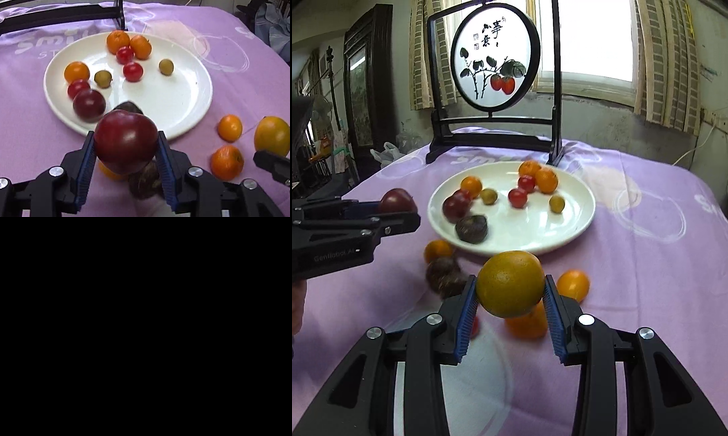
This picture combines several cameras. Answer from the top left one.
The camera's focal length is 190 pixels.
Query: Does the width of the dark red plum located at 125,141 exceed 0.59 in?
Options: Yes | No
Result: Yes
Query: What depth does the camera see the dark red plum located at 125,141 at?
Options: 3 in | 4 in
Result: 4 in
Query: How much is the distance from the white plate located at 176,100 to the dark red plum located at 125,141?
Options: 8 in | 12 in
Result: 8 in
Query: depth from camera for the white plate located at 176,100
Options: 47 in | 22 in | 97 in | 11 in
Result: 11 in
